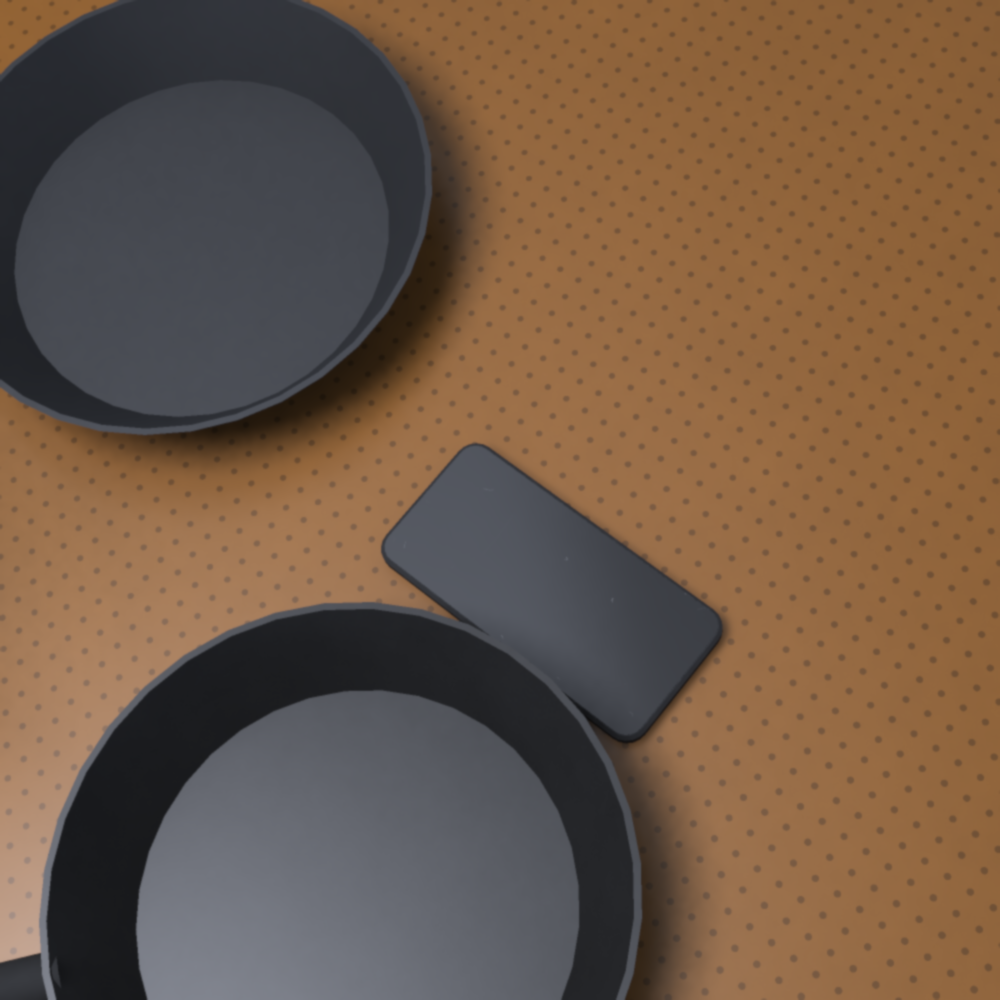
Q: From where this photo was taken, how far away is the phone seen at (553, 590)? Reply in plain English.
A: Maybe 76.1 centimeters.
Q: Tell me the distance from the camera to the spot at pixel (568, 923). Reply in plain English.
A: The depth is 71.2 centimeters.
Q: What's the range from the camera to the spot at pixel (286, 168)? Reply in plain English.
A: Close to 86.0 centimeters.
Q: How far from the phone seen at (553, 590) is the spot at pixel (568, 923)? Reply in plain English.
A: The distance is about 14.2 centimeters.
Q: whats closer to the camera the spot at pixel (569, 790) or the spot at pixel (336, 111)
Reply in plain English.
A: The spot at pixel (569, 790) is the nearer one.
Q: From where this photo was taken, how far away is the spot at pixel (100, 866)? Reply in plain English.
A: Depth: 72.2 centimeters.
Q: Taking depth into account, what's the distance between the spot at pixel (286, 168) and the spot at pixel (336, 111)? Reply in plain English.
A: Roughly 3.8 centimeters.
